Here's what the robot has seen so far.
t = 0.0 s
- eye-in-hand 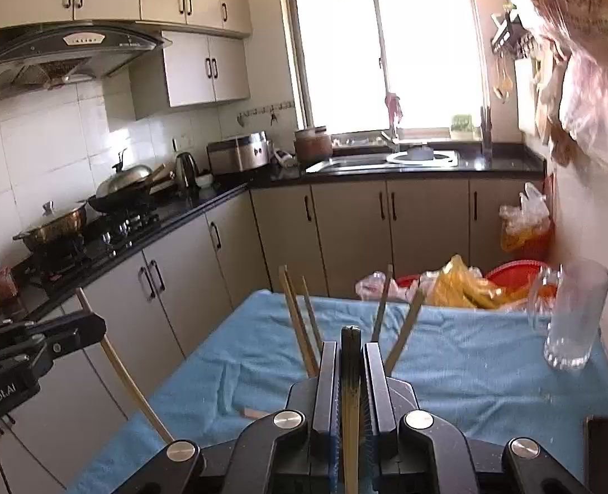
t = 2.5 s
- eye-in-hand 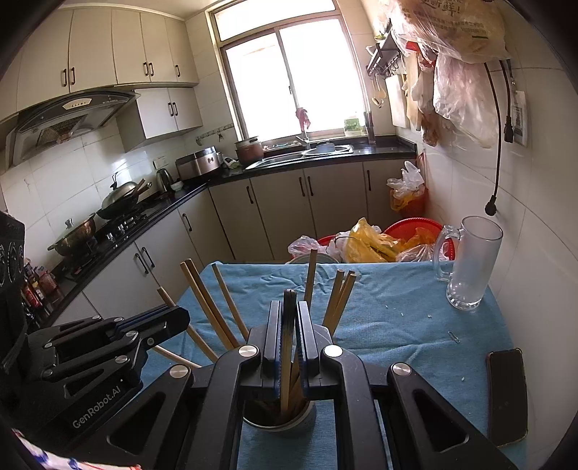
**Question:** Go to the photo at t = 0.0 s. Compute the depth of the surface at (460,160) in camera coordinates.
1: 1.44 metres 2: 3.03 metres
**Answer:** 1

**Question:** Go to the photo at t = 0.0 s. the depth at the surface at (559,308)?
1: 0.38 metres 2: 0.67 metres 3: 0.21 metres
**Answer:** 1

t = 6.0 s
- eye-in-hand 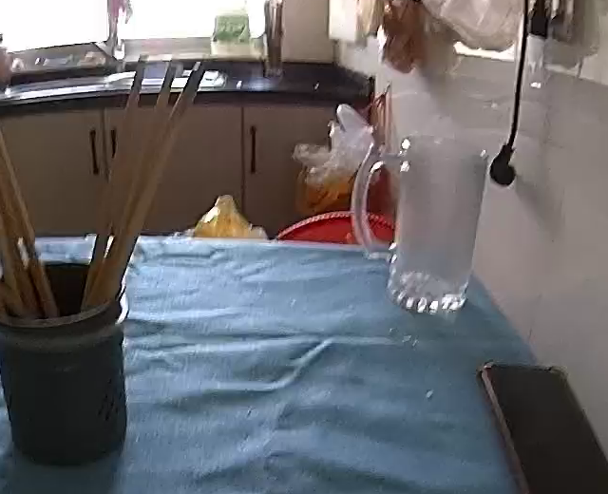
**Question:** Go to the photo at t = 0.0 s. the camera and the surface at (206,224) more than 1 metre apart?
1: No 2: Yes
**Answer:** 2

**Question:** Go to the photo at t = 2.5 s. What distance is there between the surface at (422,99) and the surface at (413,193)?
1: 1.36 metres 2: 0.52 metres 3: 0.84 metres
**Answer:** 2

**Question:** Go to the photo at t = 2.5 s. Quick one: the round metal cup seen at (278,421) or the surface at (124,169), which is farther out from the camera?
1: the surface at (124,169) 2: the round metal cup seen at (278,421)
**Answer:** 1

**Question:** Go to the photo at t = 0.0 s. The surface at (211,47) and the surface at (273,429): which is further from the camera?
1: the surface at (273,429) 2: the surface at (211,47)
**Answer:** 2

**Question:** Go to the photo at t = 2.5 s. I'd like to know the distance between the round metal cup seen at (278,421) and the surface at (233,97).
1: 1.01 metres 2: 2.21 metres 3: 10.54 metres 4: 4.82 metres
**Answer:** 2

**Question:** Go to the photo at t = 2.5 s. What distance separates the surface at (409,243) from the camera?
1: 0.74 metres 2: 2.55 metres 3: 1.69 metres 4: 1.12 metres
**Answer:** 1

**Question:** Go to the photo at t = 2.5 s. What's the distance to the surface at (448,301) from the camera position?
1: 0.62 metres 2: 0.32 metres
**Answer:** 2

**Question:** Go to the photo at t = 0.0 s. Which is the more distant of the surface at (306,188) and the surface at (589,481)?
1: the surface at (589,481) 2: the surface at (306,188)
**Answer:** 2

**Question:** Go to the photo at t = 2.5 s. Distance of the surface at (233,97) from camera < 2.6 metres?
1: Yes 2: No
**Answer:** 1

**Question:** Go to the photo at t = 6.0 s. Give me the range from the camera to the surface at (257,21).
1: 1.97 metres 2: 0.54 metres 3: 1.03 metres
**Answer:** 1

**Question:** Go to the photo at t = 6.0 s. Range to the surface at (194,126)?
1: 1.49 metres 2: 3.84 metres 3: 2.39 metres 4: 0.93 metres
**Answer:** 1

